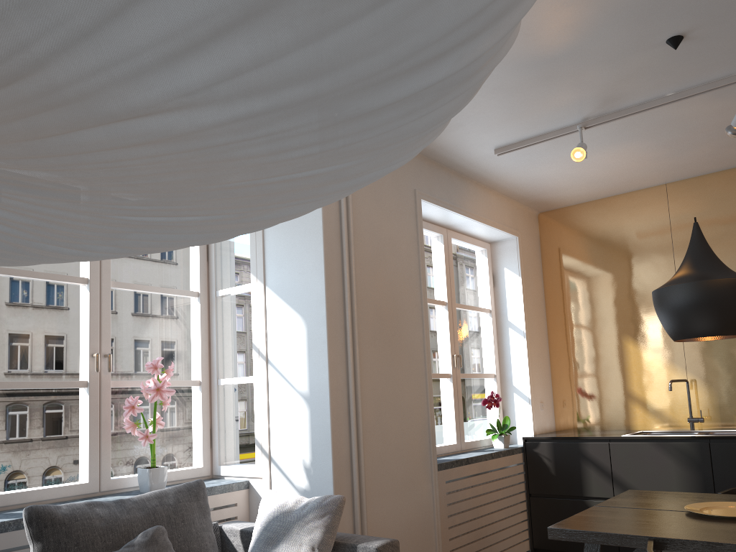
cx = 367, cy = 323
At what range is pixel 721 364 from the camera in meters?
4.65

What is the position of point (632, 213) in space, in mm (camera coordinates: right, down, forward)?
(2129, -884, 5109)

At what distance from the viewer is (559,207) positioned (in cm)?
547

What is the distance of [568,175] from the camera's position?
468 cm

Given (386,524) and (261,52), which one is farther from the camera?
(386,524)

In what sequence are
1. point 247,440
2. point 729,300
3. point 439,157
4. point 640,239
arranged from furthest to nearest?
point 247,440 > point 640,239 > point 439,157 > point 729,300

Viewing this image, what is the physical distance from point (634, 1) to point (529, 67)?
585 mm

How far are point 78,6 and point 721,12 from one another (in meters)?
3.09

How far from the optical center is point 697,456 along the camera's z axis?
408cm

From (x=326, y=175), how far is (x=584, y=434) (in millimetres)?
4468

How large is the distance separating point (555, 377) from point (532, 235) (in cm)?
124

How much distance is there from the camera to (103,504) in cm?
263

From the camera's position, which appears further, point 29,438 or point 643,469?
point 29,438

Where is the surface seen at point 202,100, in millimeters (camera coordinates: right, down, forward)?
(-133, -179, 509)

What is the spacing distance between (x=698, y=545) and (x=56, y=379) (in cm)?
5170

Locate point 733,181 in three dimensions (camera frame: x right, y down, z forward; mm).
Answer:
(2689, -1047, 4677)

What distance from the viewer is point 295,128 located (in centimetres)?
59

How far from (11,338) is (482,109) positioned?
51.1 meters

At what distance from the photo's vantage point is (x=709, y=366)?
4701 millimetres

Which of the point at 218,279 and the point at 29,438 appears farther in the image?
the point at 29,438

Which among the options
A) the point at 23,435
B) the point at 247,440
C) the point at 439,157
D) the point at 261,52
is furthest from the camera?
the point at 247,440

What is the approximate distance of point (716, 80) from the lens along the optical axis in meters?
3.32

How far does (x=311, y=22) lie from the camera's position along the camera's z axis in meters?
0.45
